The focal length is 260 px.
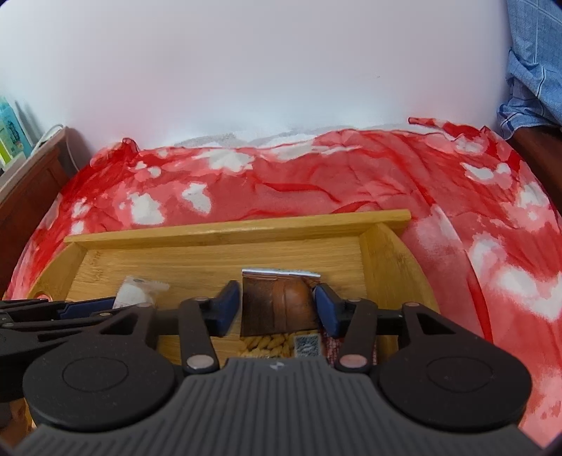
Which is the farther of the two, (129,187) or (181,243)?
(129,187)

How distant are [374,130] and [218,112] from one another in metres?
0.274

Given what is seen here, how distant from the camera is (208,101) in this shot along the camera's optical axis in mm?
426

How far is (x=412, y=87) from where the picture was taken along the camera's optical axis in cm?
35.6

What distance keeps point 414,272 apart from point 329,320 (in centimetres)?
7.2

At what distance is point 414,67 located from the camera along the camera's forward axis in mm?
330

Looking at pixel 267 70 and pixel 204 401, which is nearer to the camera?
pixel 204 401

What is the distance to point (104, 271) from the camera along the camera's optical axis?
22.1 cm

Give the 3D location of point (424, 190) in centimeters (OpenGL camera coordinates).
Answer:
(14.8, 3.4, -23.4)

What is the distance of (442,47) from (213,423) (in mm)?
495

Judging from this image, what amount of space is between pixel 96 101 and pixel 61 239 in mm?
328

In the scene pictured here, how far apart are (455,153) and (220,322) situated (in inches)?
14.42

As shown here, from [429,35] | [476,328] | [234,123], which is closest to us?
[476,328]

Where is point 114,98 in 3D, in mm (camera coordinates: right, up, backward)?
(-339, 261, -421)

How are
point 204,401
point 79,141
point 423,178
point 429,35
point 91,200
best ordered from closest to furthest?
point 204,401 < point 423,178 < point 429,35 < point 91,200 < point 79,141

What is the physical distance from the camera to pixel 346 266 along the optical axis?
18.4 cm

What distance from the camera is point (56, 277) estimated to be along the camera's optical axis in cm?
20.7

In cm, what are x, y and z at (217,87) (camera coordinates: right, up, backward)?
(-10.6, 23.8, -40.6)

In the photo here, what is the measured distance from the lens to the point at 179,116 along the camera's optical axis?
0.452 meters

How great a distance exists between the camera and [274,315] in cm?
13.6

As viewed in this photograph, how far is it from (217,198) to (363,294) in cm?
19.0

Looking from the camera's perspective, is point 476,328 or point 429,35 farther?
point 429,35

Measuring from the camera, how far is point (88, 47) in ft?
1.080
